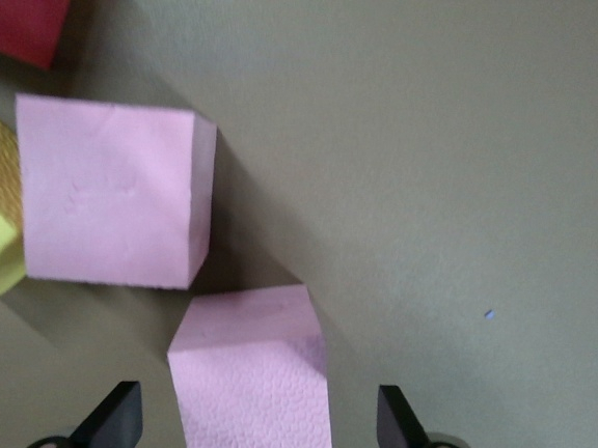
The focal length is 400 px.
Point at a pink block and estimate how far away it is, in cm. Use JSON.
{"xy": [252, 379], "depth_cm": 15.3}
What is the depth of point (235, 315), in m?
0.180
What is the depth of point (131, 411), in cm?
14.2
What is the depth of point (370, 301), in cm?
21.8
